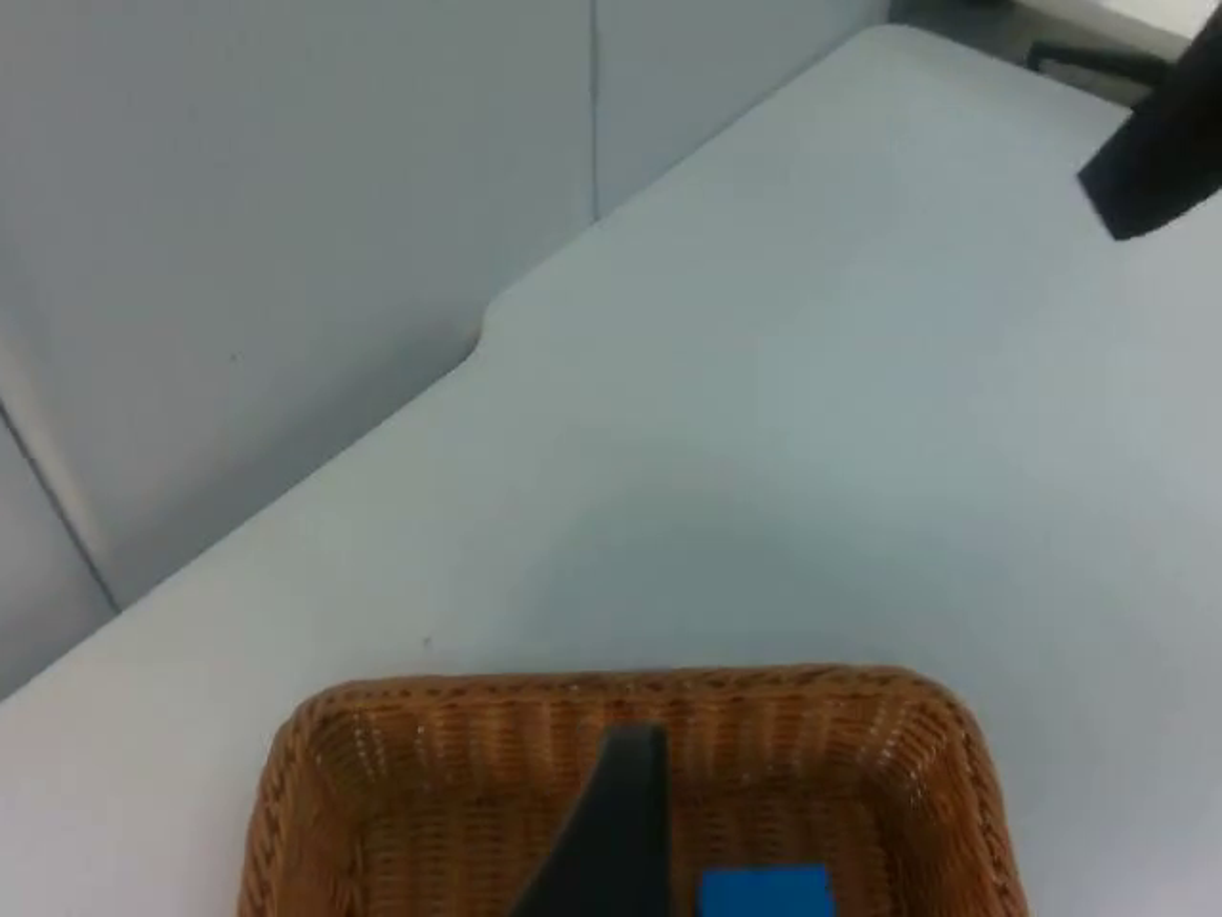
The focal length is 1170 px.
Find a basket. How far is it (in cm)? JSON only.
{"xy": [417, 793], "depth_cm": 52.2}
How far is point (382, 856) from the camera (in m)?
0.51
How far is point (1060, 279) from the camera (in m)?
0.78
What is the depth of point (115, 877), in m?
0.52
